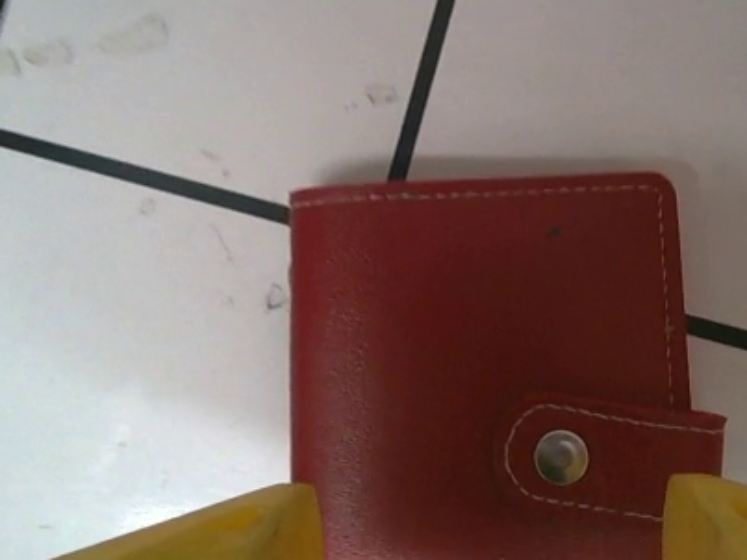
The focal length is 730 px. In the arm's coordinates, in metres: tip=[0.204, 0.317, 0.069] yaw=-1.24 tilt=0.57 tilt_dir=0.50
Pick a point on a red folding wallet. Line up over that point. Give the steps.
Red folding wallet: at (477, 318)
Where the gripper would land: (512, 460)
Error right in the image ≈ -0.006 m
Error up in the image ≈ 0.026 m
Image right, in the arm's axes = (cos(yaw), sin(yaw)) = (cos(-1.24), sin(-1.24)) = (0.325, -0.946)
Image up, in the arm's axes = (-sin(yaw), cos(yaw)) = (0.946, 0.325)
Move = error right × image right + error up × image up = -0.006 × (0.325, -0.946) + 0.026 × (0.946, 0.325) = (0.023, 0.014) m
Goal = tip + move = (0.204, 0.317) + (0.023, 0.014) = (0.227, 0.331) m
Length of the move = √(0.023² + 0.014²) = 0.027 m
Lined up before moving (within 0.02 m)? 0.027 ≥ 0.02, so no
